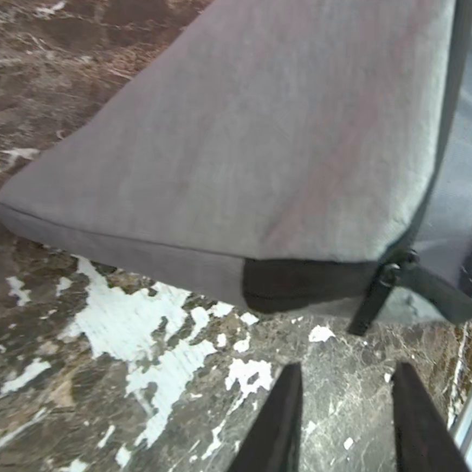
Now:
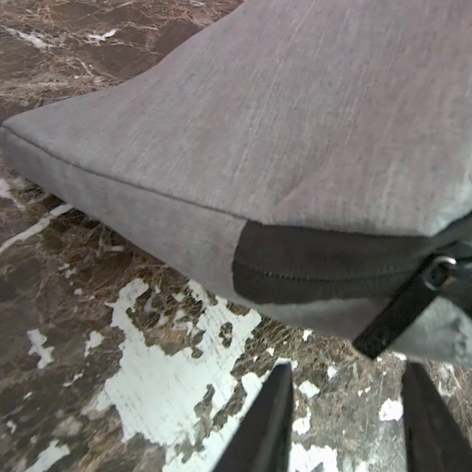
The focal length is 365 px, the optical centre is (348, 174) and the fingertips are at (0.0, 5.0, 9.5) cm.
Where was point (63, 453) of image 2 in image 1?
[45, 367]
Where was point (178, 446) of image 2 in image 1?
[138, 361]
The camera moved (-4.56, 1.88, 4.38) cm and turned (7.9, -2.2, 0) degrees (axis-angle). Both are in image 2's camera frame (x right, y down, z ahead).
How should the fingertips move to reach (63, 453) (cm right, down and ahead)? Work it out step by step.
Match in image 1: (45, 367)
Lens distortion: small
Without the rotation = (45, 367) rotated by (-7.9, 2.2, 0) degrees = (43, 429)
Shift in y = 429 − 453 = -24 px
Pixels from centre = 429 − 174 = 255 px
Depth = (focal length × move down − pixels from centre × move ahead) / shift = (365 × 1.88 − 255 × 4.38) / (-24) = (686.2 − 1116.9) / (-24) = -430.7 / (-24) = 17.9 cm
Right of the camera ≈ -13.9 cm
Down from the camera ≈ 12.9 cm
From the fingertips = (right, down, depth) − fingertips = (-13.9, 12.9, 17.9) − (0.0, 5.0, 9.5) = (-13.9, 7.9, 8.4) cm
Between the fingers? no
